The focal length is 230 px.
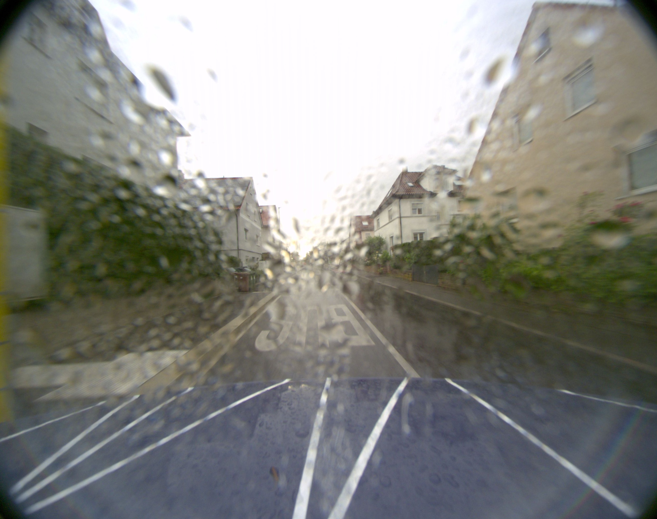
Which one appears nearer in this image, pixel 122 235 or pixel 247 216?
pixel 122 235

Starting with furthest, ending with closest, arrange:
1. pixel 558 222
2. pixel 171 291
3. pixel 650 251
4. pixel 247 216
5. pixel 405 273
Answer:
1. pixel 247 216
2. pixel 405 273
3. pixel 558 222
4. pixel 171 291
5. pixel 650 251

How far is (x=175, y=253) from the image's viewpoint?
6.71 m

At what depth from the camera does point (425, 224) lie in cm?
2218

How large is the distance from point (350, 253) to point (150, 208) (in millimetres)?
41779

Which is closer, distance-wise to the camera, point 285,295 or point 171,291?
point 171,291

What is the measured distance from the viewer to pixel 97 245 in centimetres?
431

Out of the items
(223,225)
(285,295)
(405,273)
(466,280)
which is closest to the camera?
(466,280)

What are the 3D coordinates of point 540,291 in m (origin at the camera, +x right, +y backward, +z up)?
(5.46, -5.99, -0.75)

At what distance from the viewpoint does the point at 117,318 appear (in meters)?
4.95

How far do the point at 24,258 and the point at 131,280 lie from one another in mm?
3398

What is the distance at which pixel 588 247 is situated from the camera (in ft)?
16.5

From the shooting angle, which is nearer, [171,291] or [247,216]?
[171,291]

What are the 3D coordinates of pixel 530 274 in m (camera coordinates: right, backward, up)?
(5.33, -6.14, -0.33)

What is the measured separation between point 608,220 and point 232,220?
2171cm

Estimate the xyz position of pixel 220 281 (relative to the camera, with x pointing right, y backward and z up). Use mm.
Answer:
(-4885, -10336, -874)

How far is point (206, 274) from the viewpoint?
8846 millimetres

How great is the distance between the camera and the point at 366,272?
26949 mm

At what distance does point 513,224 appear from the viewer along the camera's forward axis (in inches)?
368

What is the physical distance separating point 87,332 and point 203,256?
4.50 metres

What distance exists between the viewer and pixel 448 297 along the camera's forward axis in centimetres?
905

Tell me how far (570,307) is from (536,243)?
147 inches

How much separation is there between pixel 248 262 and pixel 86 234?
55.1 ft
